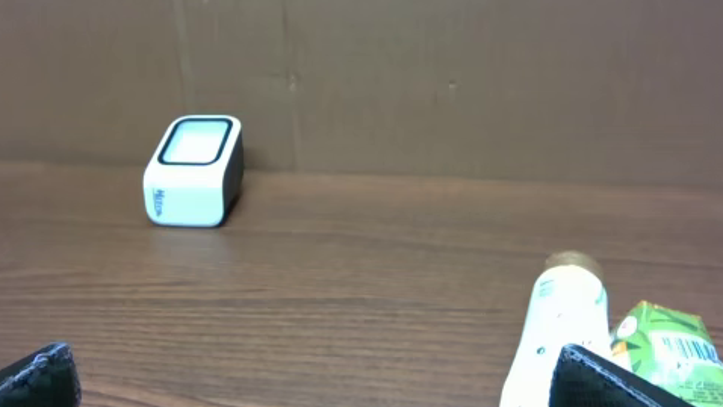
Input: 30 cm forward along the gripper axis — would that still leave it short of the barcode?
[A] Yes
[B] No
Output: B
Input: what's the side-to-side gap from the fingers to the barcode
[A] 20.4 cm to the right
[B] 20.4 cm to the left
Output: A
